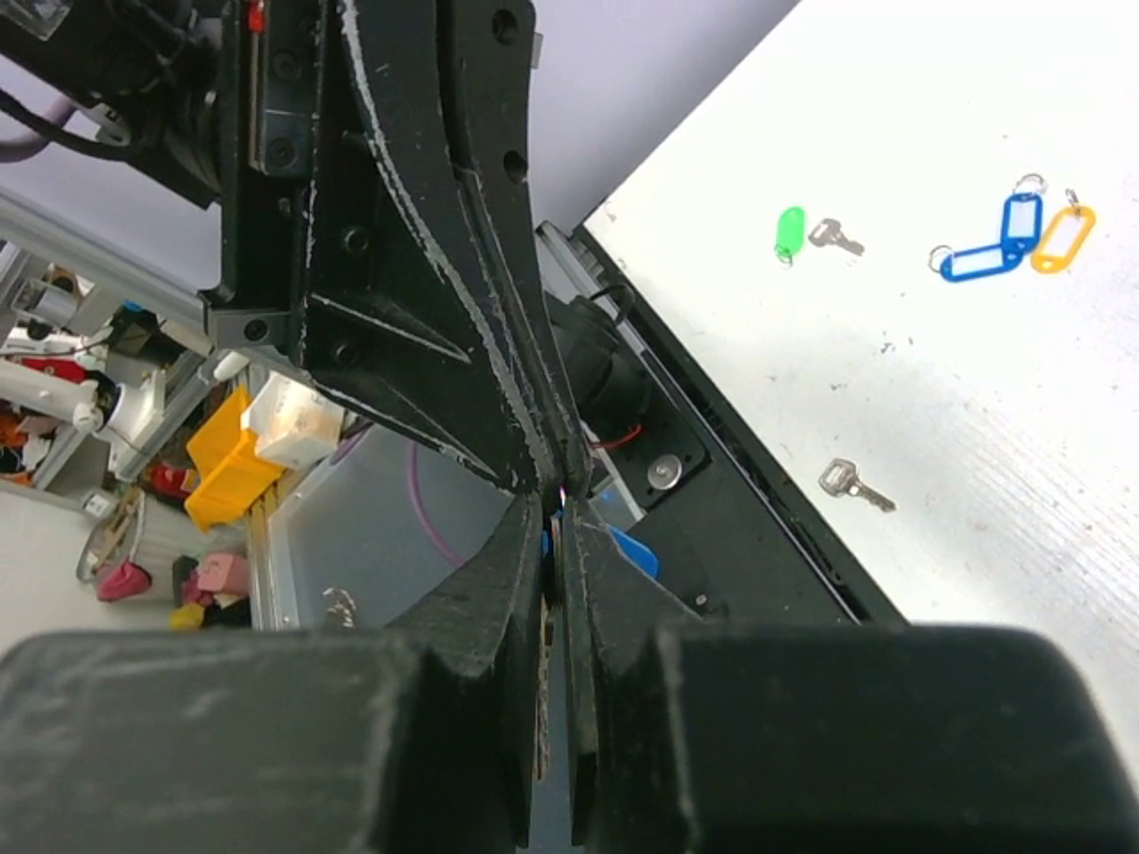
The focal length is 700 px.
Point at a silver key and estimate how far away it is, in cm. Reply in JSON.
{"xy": [840, 475], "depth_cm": 47.1}
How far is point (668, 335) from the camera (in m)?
0.620
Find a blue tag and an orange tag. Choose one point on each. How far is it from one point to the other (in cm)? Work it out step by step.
Blue tag: pixel (1022, 223), depth ≈ 45.8 cm
Orange tag: pixel (1070, 226), depth ≈ 43.9 cm
Difference in the image plane ≈ 1.9 cm
Depth difference = 45.8 − 43.9 = 1.9 cm
Distance = √(difference in the image plane² + depth difference²) = √(1.9² + 1.9²) = 2.7 cm
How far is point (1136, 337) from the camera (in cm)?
39.3
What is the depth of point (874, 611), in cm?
42.8
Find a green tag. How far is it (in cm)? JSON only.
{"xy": [792, 221], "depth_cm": 58.0}
